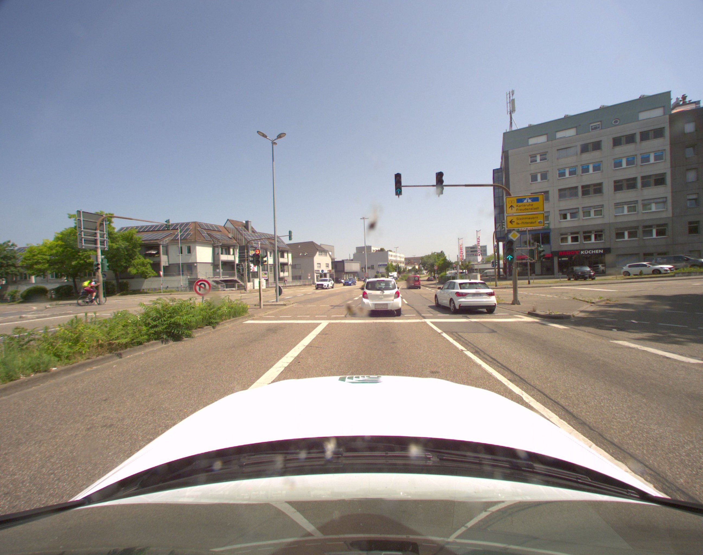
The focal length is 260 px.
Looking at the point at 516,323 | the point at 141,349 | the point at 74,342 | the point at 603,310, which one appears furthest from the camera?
the point at 603,310

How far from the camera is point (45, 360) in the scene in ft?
14.1

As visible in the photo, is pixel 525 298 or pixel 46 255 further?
pixel 46 255

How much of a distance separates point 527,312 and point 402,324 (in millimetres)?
5933

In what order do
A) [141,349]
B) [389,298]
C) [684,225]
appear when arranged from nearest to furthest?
[141,349] → [389,298] → [684,225]

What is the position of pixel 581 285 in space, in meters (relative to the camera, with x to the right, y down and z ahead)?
(22.40, 0.91, 26.14)

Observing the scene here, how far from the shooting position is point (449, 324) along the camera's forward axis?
27.6 ft

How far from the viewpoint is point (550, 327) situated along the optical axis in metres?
7.62

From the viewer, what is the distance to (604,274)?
3625cm

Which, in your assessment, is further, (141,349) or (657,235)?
(657,235)

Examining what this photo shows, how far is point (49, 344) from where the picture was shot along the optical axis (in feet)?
14.2

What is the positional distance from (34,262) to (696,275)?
3086 inches

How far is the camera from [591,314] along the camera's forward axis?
998 centimetres

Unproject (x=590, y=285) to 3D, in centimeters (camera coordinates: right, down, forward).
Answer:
(2255, 88, 2531)

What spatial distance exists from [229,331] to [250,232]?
48.1 meters

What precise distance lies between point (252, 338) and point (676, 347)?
9.41 metres

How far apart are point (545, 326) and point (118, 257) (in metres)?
47.0

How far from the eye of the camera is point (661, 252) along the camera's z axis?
33863mm

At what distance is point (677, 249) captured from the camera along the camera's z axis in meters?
33.1

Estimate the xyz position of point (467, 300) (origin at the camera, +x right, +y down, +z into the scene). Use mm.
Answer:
(4274, 944, 10074)

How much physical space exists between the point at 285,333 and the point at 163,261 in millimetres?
43678

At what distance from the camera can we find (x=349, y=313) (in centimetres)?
1146

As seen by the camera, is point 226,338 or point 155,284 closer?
point 226,338
